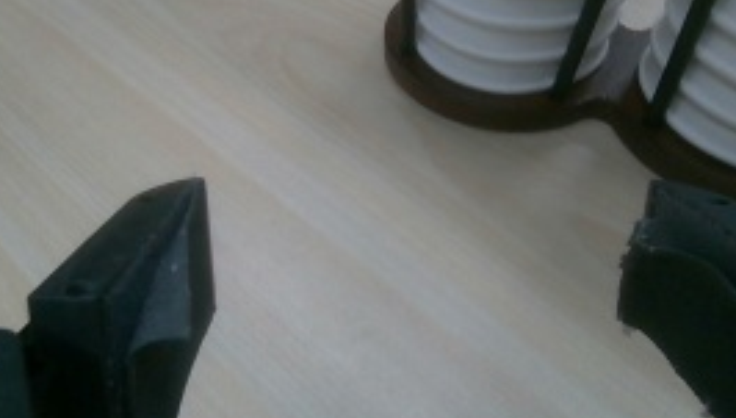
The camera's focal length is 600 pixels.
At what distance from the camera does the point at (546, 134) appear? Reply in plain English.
Roughly 238 mm from the viewpoint.

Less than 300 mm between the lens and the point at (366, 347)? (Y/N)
Y

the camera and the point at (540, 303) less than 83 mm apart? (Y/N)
N

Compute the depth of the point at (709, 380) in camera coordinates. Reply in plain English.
Approximately 82 mm.

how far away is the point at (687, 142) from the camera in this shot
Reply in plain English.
I'd say 216 mm.

